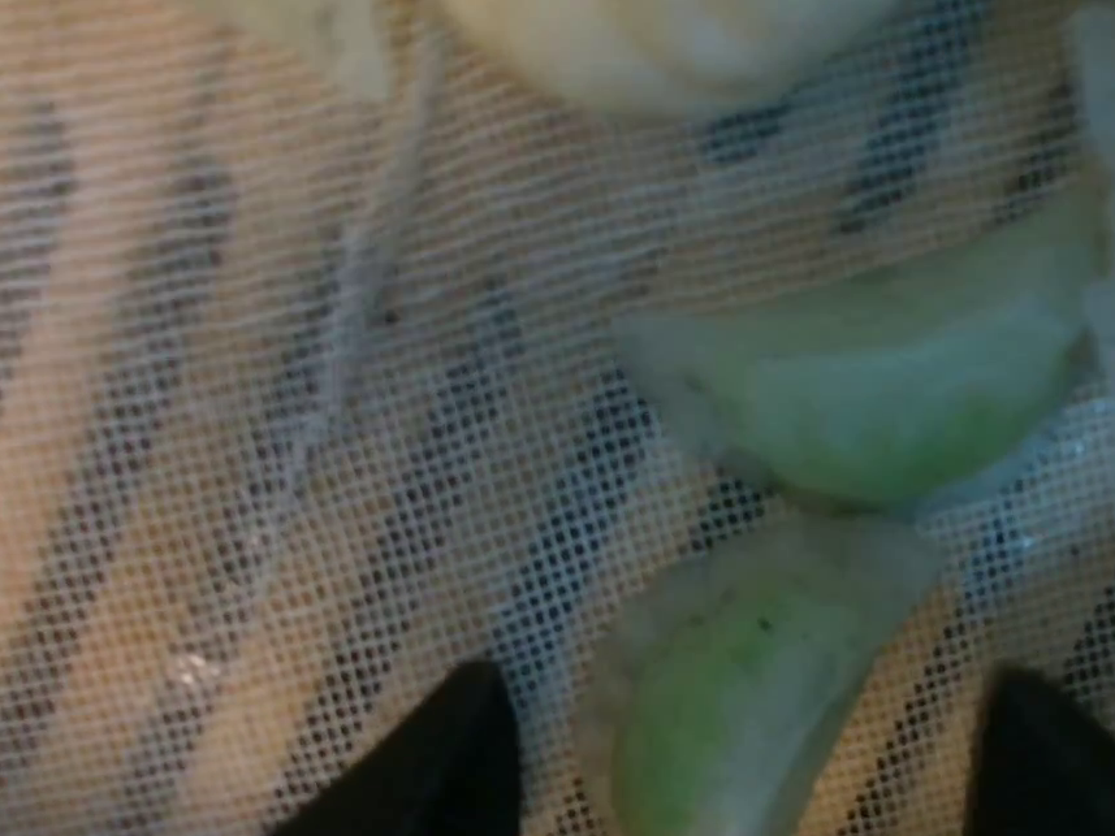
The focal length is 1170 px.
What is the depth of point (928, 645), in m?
0.115
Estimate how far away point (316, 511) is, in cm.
10.6
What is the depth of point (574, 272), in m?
0.104
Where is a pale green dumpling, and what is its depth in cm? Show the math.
Location: (730, 670)
Edge pixels: (616, 625), (834, 743)
Size in pixels = sqrt((834 - 616)^2 + (743 - 625)^2) = 248 px
Actual size ≈ 2.3 cm
Depth = focal length * actual size / size in pixels = 1170 * 2.3 / 248 = 10.9 cm
